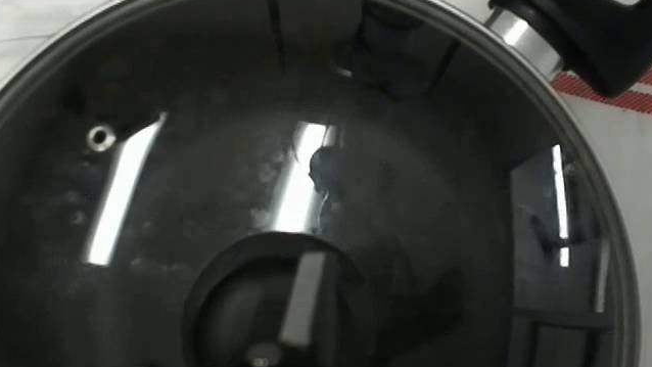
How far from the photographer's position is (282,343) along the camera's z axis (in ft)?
0.392

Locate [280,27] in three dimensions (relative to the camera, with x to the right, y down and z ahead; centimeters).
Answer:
(-1.7, -6.1, 29.4)

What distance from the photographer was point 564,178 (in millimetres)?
274

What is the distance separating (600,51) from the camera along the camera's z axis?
0.867 feet

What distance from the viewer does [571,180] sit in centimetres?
27.1

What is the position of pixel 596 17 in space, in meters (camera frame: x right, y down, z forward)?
(0.097, -0.059, 0.261)

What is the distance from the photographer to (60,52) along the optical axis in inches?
10.66

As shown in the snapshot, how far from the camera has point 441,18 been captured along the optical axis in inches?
10.62

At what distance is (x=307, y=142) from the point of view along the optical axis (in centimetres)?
32.0

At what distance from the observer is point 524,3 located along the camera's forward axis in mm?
269

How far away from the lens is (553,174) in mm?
278

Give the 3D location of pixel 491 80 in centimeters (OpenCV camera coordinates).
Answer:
(6.2, -3.9, 27.6)
